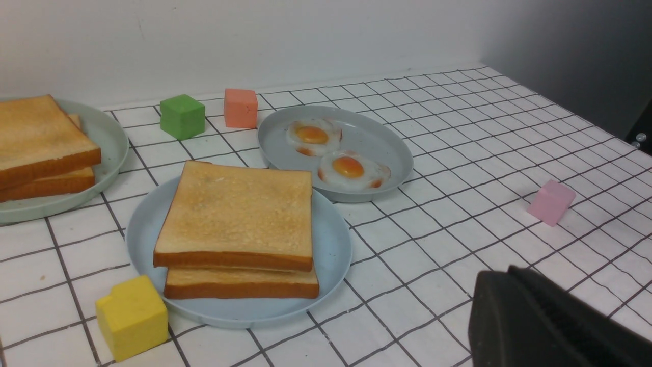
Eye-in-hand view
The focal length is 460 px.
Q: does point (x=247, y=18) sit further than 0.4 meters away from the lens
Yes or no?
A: Yes
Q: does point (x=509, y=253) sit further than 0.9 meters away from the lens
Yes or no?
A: No
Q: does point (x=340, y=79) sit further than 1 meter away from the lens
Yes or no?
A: No
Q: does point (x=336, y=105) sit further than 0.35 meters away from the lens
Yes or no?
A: Yes
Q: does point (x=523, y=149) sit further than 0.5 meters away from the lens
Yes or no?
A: Yes
